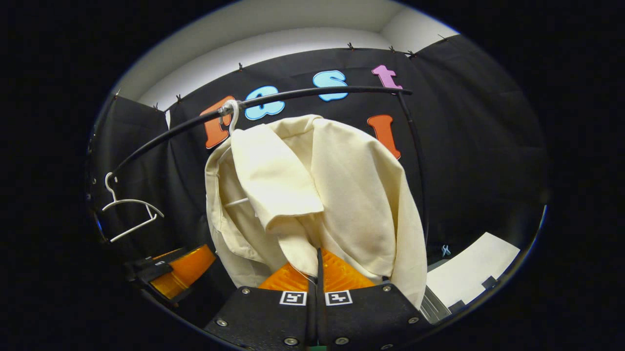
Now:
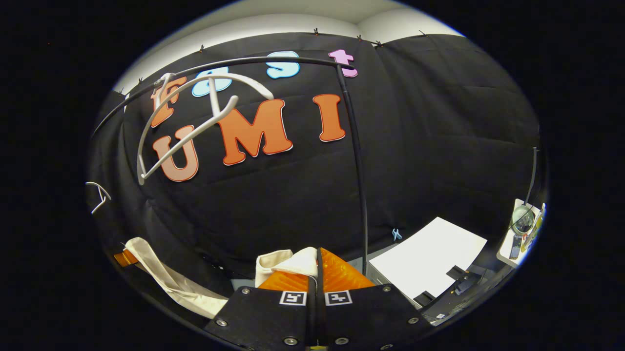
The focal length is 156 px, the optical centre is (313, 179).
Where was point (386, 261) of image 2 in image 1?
[434, 277]
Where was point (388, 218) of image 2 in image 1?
[439, 235]
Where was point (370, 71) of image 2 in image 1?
[413, 85]
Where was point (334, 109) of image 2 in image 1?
[388, 130]
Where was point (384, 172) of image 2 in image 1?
[437, 190]
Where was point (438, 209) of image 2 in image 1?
[484, 223]
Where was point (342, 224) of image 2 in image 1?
hidden
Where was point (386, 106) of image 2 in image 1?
[434, 121]
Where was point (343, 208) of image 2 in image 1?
hidden
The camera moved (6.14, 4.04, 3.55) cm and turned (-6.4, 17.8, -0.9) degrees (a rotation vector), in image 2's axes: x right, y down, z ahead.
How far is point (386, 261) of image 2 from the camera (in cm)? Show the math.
In image 1: (434, 277)
Lens distortion: too large to triangulate
Depth by eye ≈ 54.9 cm
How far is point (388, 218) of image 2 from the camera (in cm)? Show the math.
In image 1: (439, 235)
Lens distortion: too large to triangulate
Depth by eye ≈ 114.1 cm
